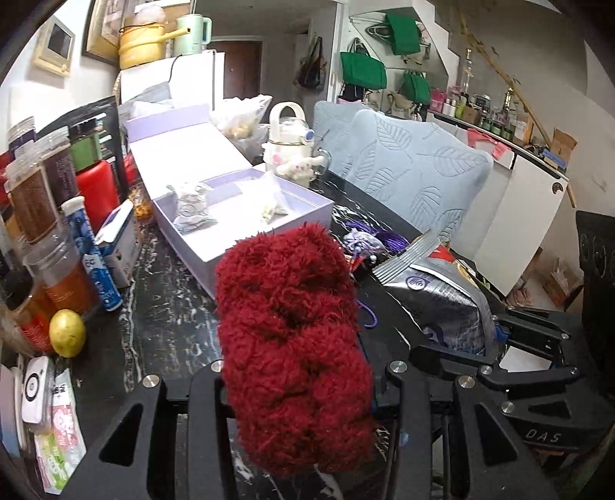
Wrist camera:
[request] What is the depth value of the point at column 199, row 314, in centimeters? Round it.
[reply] The camera is 25 centimeters from the point at column 199, row 314.
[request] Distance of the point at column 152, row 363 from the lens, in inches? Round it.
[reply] Looks like 8 inches.
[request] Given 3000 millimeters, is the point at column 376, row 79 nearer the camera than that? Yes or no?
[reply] Yes.
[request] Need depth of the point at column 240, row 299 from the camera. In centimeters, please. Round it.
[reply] Approximately 8 centimeters.
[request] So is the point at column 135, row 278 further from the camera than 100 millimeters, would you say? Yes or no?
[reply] Yes.
